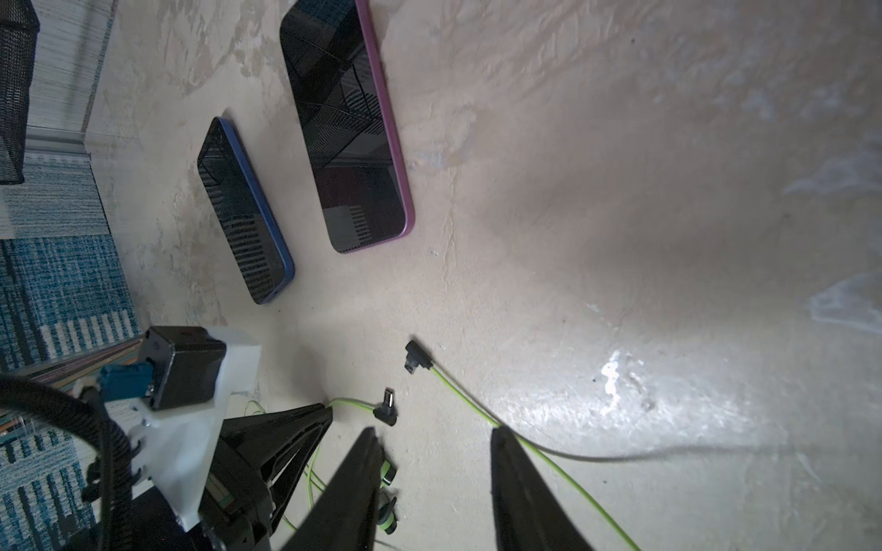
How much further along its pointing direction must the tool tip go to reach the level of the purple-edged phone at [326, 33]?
The purple-edged phone at [326, 33] is 17.5 centimetres ahead.

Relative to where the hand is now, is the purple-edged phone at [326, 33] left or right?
That's left.

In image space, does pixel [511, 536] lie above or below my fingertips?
In the picture, pixel [511, 536] is below the fingertips.

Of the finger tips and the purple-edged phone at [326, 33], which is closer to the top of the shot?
The purple-edged phone at [326, 33] is closer to the top edge than the finger tips.

